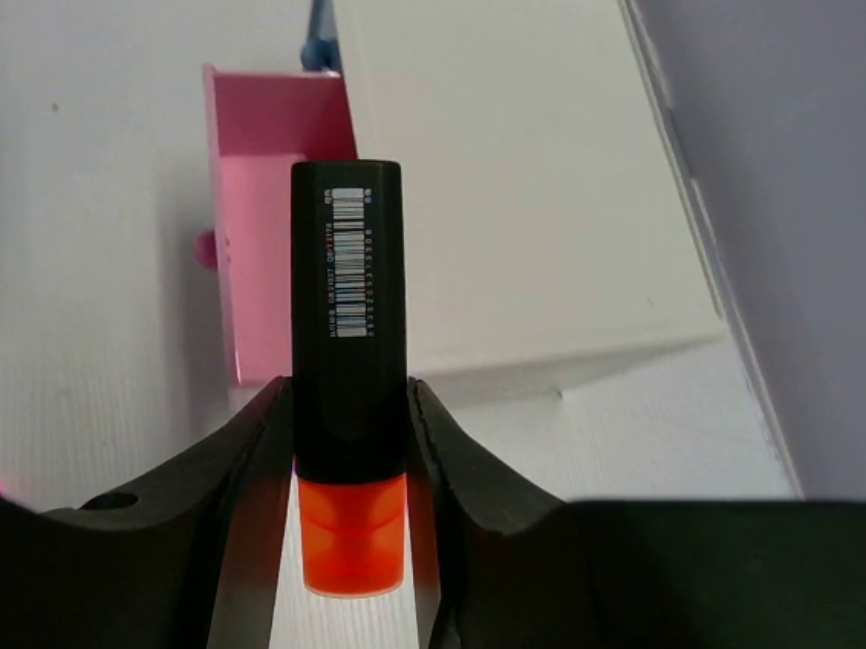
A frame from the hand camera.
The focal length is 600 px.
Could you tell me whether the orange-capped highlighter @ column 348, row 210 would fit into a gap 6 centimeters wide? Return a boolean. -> True
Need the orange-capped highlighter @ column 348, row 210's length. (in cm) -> 10.2 centimeters
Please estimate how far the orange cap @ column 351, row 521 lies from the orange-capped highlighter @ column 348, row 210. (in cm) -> 7.2 centimeters
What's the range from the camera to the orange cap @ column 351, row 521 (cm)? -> 13.9 centimeters
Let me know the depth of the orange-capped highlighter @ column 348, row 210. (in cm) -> 13.7 centimeters
